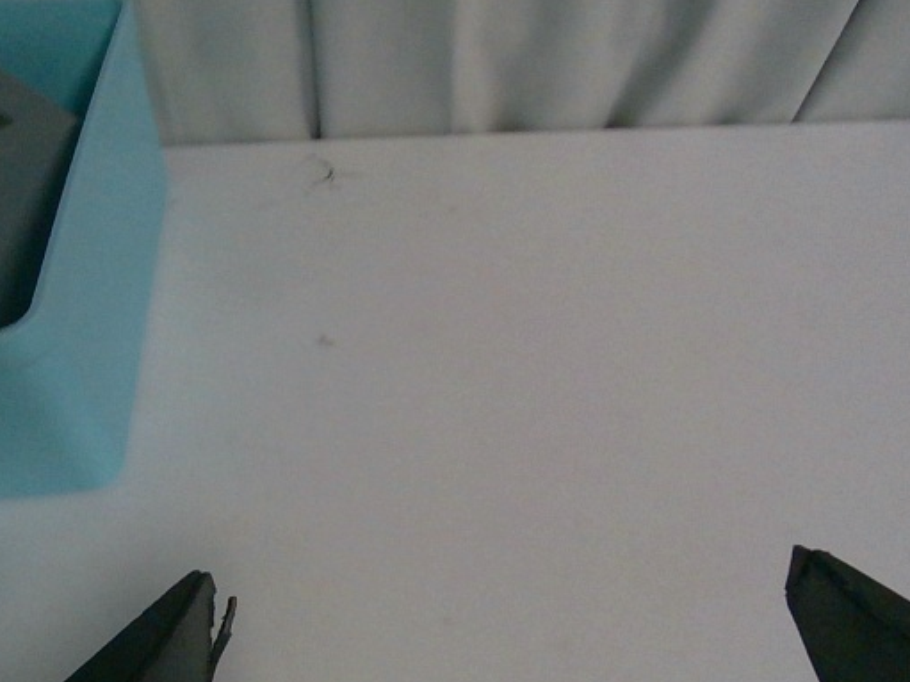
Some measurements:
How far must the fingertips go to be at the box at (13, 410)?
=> 8.4 in
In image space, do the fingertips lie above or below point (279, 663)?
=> above
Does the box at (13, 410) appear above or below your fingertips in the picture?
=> above
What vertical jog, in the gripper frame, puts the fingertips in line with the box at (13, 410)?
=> down: 2.1 in
